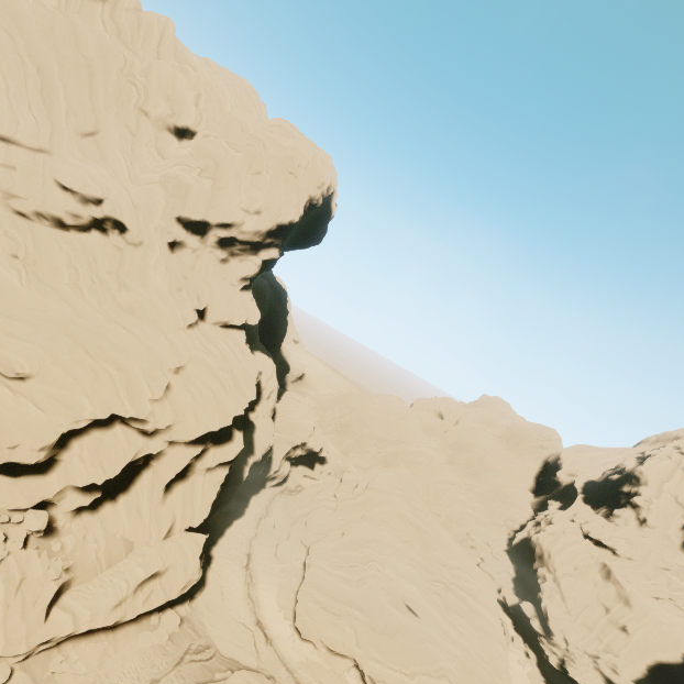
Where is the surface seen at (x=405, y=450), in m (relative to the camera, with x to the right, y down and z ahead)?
(13.67, 23.53, 76.33)

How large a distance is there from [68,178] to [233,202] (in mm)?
12014

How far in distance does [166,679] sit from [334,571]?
17.1 metres

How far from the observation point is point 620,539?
4808 centimetres

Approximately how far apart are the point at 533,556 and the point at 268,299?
60.0 meters

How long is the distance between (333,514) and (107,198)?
42176mm

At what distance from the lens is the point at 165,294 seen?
30.0 metres

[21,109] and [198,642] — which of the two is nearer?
[21,109]

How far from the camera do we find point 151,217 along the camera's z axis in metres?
29.7

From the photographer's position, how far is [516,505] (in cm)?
6808

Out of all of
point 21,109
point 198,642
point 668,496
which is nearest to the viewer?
point 21,109

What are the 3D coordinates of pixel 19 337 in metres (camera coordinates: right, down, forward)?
(-20.36, -0.31, 22.22)

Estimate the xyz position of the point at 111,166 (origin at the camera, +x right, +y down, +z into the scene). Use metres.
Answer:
(-19.47, -14.80, 29.79)

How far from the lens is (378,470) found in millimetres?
55673

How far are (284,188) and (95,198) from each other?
15.6 metres

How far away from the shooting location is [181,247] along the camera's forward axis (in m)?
31.9

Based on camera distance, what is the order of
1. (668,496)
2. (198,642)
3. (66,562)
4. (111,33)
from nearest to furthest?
(66,562), (198,642), (111,33), (668,496)

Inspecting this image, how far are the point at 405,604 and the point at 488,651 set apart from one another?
35.2 feet

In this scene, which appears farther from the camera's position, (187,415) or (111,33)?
(111,33)

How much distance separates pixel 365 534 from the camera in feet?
134

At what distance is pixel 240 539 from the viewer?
4095 centimetres

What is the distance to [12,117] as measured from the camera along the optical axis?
25.0 metres
